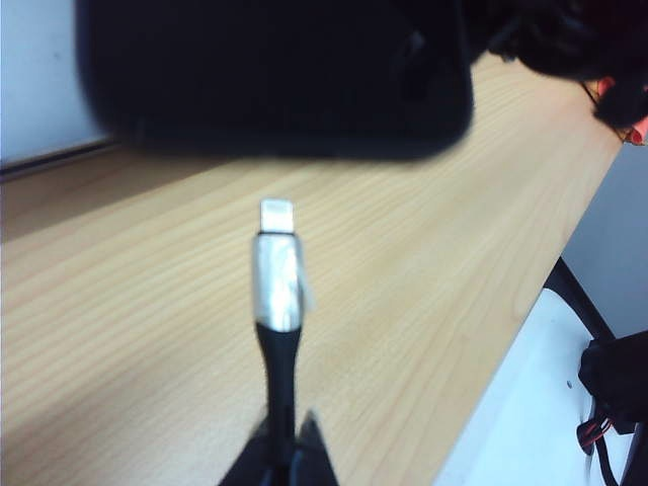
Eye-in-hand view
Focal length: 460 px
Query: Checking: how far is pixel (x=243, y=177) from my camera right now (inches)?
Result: 8.8 inches.
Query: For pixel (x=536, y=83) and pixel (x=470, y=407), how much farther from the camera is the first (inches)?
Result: 12.3 inches.
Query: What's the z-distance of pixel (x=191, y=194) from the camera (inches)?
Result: 7.9 inches.
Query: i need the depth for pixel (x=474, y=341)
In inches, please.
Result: 11.0 inches.
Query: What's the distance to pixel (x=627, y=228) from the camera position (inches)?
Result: 66.4 inches.
